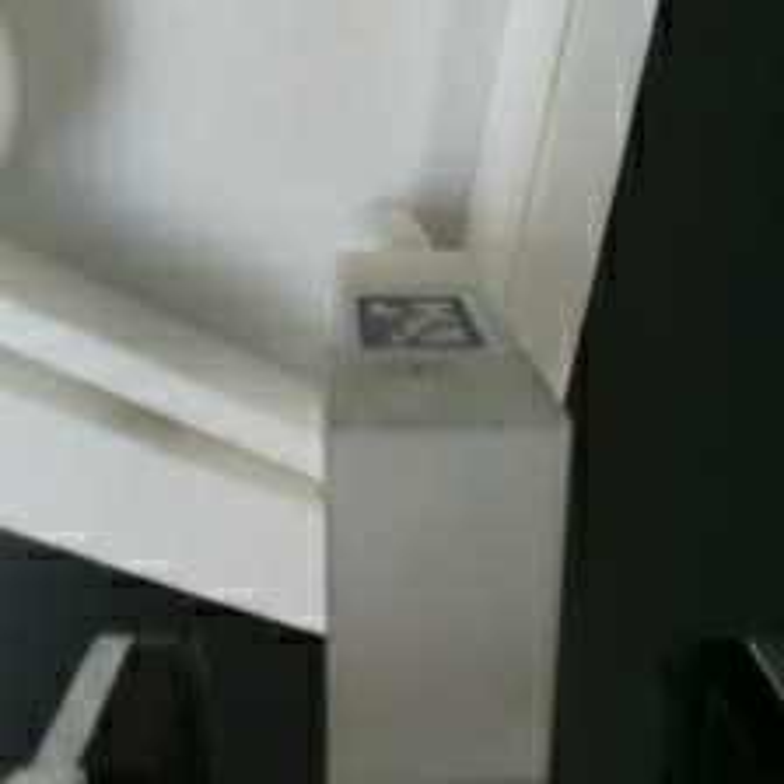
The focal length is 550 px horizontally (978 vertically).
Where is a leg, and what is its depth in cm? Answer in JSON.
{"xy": [446, 491], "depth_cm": 7.4}
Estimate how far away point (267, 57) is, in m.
0.145
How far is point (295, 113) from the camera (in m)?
0.149
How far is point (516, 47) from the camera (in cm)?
14.4
